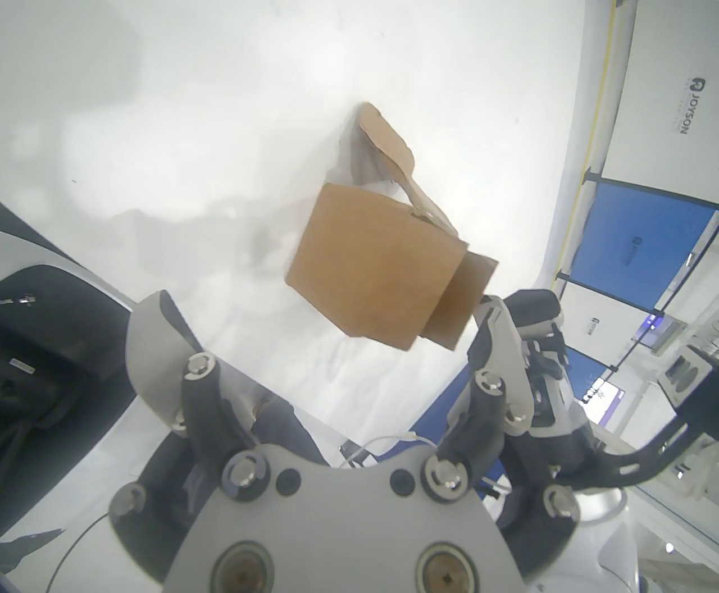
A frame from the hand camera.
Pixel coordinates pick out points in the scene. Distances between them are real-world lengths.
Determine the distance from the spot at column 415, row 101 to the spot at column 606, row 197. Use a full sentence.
The real-world distance between the spot at column 415, row 101 and the spot at column 606, row 197 is approximately 347.6 centimetres.

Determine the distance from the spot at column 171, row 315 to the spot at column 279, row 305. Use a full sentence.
The real-world distance between the spot at column 171, row 315 and the spot at column 279, row 305 is approximately 12.8 centimetres.

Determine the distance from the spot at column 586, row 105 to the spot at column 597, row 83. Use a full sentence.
The real-world distance between the spot at column 586, row 105 and the spot at column 597, row 83 is approximately 18.7 centimetres.

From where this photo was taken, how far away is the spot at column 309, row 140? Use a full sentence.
Looking through the camera, the spot at column 309, row 140 is about 17.7 centimetres away.

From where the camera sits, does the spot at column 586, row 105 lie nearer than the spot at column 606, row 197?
yep

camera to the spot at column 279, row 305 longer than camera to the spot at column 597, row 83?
nope

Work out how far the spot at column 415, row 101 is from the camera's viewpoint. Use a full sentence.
The picture puts the spot at column 415, row 101 at a depth of 21.4 centimetres.

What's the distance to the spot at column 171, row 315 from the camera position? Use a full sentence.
The distance between the camera and the spot at column 171, row 315 comes out to 9.6 centimetres.

